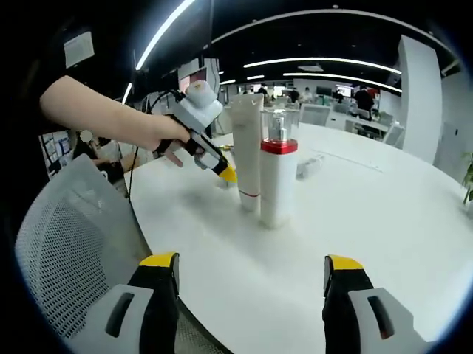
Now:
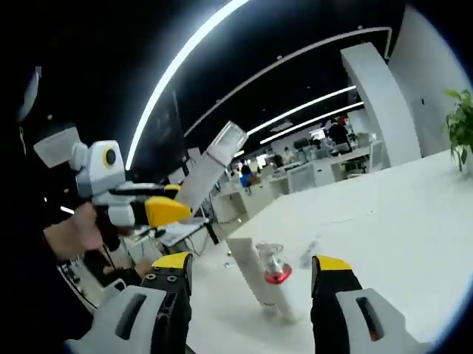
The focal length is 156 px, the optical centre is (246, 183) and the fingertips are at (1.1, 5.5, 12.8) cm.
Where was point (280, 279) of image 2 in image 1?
[282, 148]
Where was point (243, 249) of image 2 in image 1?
[247, 110]
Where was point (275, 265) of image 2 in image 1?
[281, 131]
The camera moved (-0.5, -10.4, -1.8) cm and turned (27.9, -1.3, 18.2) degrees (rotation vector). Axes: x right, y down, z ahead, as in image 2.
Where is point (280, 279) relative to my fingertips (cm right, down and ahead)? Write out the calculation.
Same point in image 1: (282, 148)
Lens distortion: too large to triangulate
Depth: about 18.9 cm
Right of the camera: about 4.9 cm
Down from the camera: about 13.7 cm
From the fingertips = (right, down, depth) - fingertips = (4.9, 13.7, 18.9) - (1.1, 5.5, 12.8) = (3.8, 8.2, 6.1) cm
Is that point where the fingertips would close? no
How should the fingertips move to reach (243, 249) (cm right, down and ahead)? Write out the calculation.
Same point in image 1: (247, 110)
Lens distortion: too large to triangulate
Depth: about 23.9 cm
Right of the camera: about -0.4 cm
Down from the camera: about 10.7 cm
From the fingertips = (right, down, depth) - fingertips = (-0.4, 10.7, 23.9) - (1.1, 5.5, 12.8) = (-1.5, 5.2, 11.1) cm
Is that point where the fingertips would close? no
